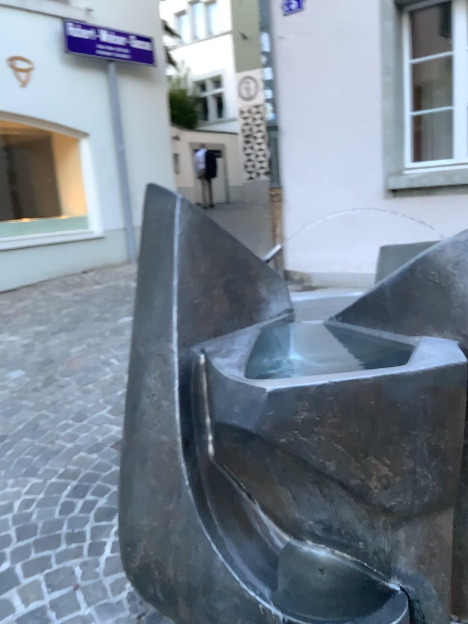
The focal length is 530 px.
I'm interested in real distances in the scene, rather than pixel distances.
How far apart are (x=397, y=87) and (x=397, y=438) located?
3876mm

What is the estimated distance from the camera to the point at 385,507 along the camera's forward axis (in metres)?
1.10

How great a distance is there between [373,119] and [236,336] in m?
3.57

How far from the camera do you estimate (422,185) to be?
13.7 feet

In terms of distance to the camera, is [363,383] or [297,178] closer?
[363,383]

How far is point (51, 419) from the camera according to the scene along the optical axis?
2.76 m

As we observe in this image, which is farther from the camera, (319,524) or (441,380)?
(319,524)

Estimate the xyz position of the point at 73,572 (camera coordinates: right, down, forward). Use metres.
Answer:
(-0.52, 0.87, 1.72)

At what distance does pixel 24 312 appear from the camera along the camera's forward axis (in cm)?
464

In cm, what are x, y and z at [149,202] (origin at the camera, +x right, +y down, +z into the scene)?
(-22, -27, 138)

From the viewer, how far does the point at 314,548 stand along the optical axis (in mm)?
1354

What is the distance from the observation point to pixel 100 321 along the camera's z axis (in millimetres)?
4230

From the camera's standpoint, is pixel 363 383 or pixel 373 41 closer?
pixel 363 383

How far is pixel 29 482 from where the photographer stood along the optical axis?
87.9 inches

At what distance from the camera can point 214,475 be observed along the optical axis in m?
1.37

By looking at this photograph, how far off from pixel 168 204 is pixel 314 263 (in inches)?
142

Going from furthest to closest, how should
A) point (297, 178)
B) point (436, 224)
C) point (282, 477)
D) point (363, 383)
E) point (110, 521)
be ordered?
point (297, 178)
point (436, 224)
point (110, 521)
point (282, 477)
point (363, 383)

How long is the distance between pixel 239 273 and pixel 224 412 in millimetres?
510

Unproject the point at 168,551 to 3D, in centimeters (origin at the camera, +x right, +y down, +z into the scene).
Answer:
(-16, 59, 128)

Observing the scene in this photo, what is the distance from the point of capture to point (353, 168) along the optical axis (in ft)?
14.8

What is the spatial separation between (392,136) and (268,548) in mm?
3754

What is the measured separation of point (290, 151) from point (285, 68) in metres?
0.72

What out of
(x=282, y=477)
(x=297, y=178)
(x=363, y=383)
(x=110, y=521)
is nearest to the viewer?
(x=363, y=383)
